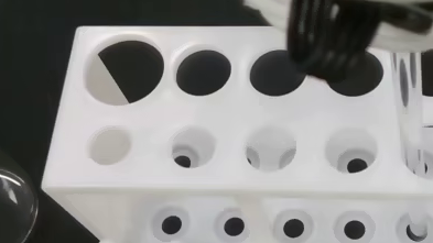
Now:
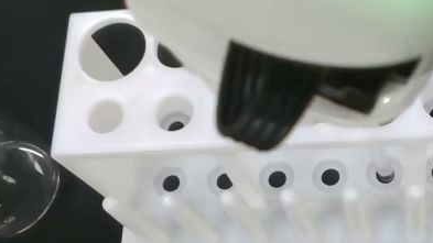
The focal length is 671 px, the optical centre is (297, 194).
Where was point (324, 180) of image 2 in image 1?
[347, 233]
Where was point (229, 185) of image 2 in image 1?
[239, 231]
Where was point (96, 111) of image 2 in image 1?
[99, 139]
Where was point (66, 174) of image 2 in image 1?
[51, 207]
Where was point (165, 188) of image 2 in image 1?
[164, 230]
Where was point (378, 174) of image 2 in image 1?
[409, 230]
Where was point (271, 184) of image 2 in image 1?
[287, 233]
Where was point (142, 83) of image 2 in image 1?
[156, 110]
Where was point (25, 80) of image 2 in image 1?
[10, 98]
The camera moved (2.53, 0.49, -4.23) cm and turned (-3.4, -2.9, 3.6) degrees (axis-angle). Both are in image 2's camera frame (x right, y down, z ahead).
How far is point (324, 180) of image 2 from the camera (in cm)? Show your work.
In image 1: (347, 233)
Lens distortion: small
With the camera's turn undone = (347, 233) rotated by (3.4, 2.9, -3.6) degrees = (382, 189)
Parallax in x = 382 - 324 = 58 px
Pixels from centre = 382 - 297 = 85 px
Depth = (focal length * move right - pixels from centre * move ahead) / parallax = (671 * 2.53 - 85 * (-4.23)) / 58 = (1697.63 - (-359.55)) / 58 = 2057.18 / 58 = 35.5 cm
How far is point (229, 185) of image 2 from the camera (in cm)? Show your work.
In image 1: (239, 231)
Lens distortion: small
With the camera's turn undone = (239, 231) rotated by (3.4, 2.9, -3.6) degrees = (274, 194)
Parallax in x = 274 - 229 = 45 px
Pixels from centre = 274 - 297 = -23 px
Depth = (focal length * move right - pixels from centre * move ahead) / parallax = (671 * 2.53 - (-23) * (-4.23)) / 45 = (1697.63 - 97.29) / 45 = 1600.34 / 45 = 35.6 cm
